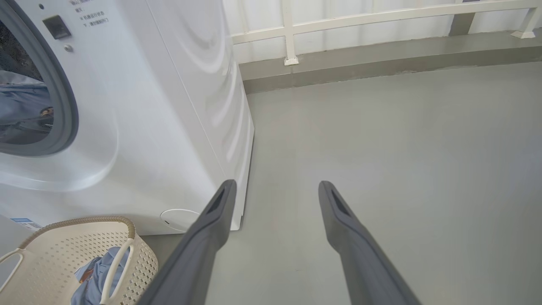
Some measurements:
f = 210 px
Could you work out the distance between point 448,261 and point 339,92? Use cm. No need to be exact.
68 cm
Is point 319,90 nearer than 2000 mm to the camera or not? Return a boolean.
true
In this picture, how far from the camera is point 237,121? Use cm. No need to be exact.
54 cm
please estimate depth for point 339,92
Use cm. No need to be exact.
87 cm
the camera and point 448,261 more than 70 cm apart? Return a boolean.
false
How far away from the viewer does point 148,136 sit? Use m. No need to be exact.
0.29 m
